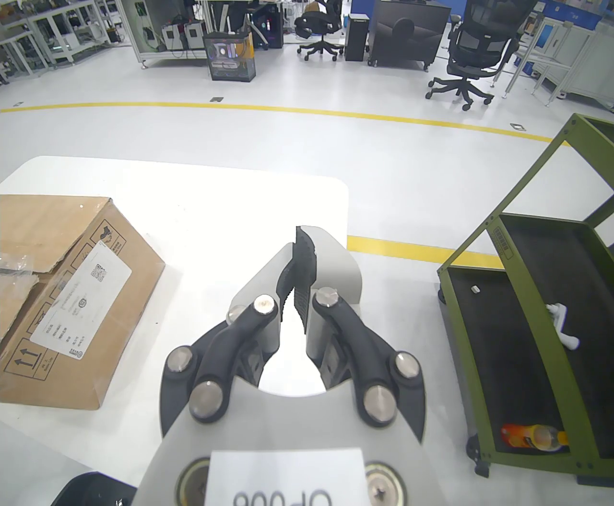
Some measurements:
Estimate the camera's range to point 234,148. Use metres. 1.53
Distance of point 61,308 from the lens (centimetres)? 22
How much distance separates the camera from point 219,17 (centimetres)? 205
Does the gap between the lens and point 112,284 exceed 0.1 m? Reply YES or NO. YES
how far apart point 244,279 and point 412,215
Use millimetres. 1153
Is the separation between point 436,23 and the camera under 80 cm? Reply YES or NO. NO
